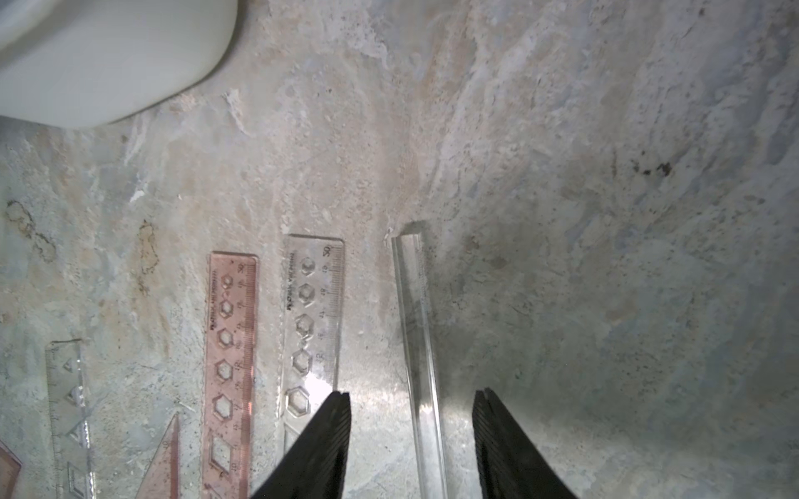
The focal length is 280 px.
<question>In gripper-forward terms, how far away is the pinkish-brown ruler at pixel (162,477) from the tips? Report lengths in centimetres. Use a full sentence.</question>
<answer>The approach depth from the fingertips to the pinkish-brown ruler at pixel (162,477) is about 2.6 cm.</answer>
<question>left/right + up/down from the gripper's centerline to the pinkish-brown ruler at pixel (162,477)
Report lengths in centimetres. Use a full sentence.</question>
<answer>Relative to where the gripper currently aims, the pinkish-brown ruler at pixel (162,477) lies 14.4 cm left and 9.8 cm down.</answer>
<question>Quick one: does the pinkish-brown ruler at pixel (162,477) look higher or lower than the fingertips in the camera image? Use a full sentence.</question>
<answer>The pinkish-brown ruler at pixel (162,477) is lower in the camera image.</answer>
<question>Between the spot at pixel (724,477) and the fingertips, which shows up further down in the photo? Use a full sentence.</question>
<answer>In the photo, the spot at pixel (724,477) appears further down.</answer>
